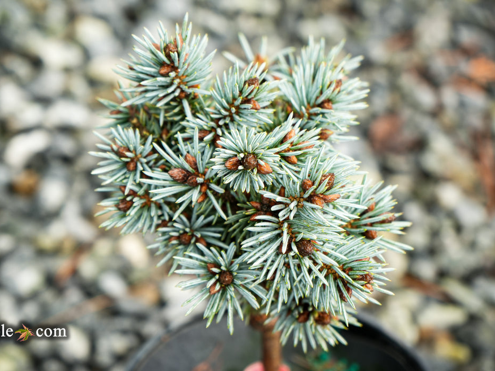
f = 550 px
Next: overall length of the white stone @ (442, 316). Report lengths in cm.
3.2 centimeters
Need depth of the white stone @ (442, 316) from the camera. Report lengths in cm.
35.3 centimeters
